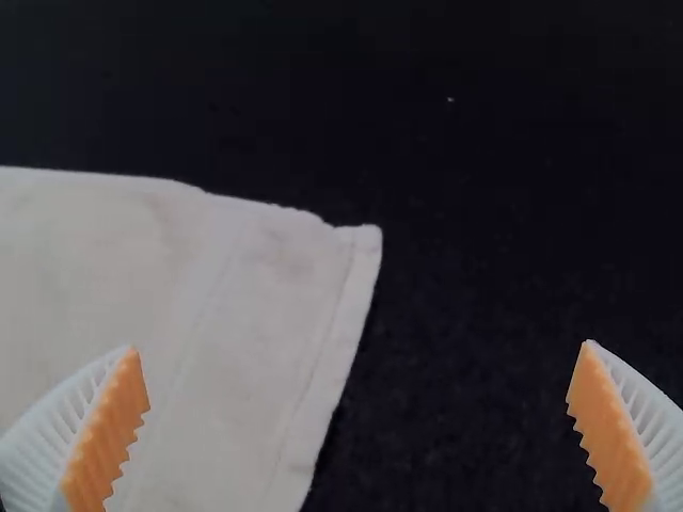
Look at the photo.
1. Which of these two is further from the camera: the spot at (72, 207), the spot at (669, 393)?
the spot at (72, 207)
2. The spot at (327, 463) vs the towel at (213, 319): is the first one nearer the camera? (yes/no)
yes
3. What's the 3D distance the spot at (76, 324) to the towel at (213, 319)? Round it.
0.07 metres
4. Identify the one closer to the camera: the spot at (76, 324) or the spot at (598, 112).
the spot at (76, 324)
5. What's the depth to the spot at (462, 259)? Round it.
0.27 metres
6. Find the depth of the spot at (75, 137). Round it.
0.35 metres
